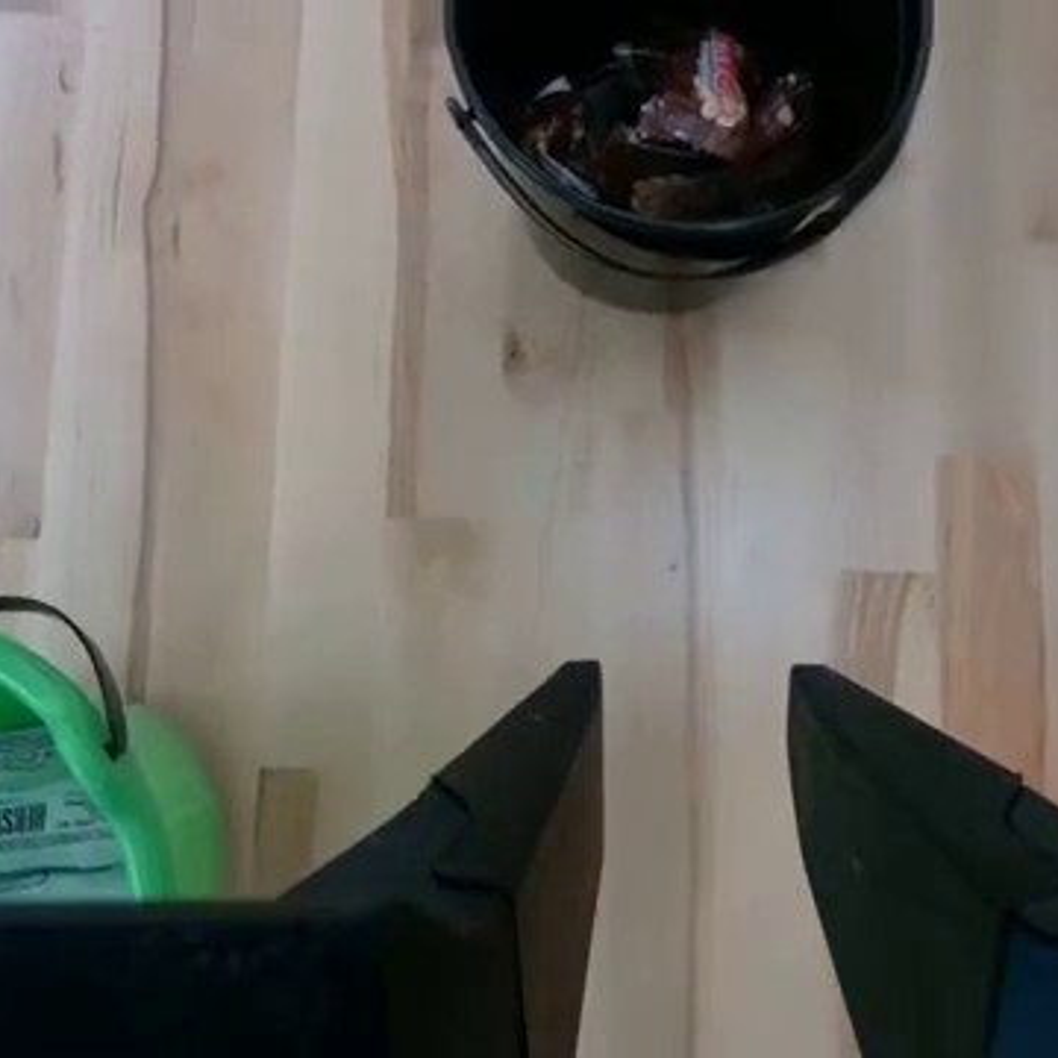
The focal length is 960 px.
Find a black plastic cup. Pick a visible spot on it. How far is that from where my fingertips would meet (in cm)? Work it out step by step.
Where the fingertips would meet: at (702, 704), depth ≈ 11.0 cm
Black plastic cup: at (642, 263), depth ≈ 29.2 cm
Forward = object depth - fingertip depth = 29.2 - 11.0 = 18.2 cm
Right of the fingertips ≈ -0.2 cm
Down from the fingertips ≈ -10.3 cm
Straight-line distance = √(forward² + right² + down²) = √(18.2² + (-0.2)² + (-10.3)²) = 20.9 cm
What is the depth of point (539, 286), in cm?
38.6
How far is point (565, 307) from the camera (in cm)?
38.6
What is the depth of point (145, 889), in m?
0.225
